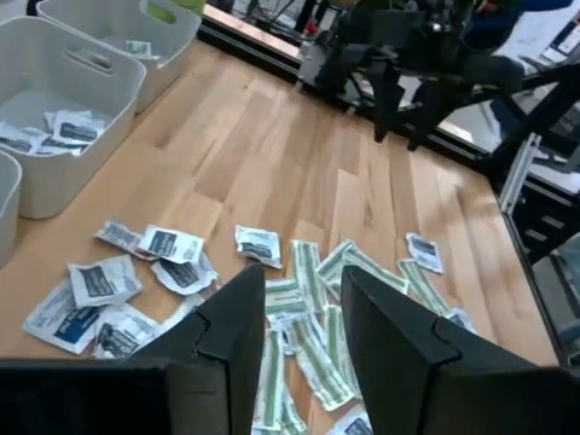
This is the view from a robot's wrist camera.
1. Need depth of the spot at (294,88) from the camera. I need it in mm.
Approximately 716 mm.
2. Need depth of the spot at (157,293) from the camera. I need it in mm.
Approximately 331 mm.
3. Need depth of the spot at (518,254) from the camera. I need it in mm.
Approximately 629 mm.
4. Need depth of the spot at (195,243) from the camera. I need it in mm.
Approximately 378 mm.
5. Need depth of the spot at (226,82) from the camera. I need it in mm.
Approximately 632 mm.
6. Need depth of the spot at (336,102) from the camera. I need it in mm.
Approximately 731 mm.
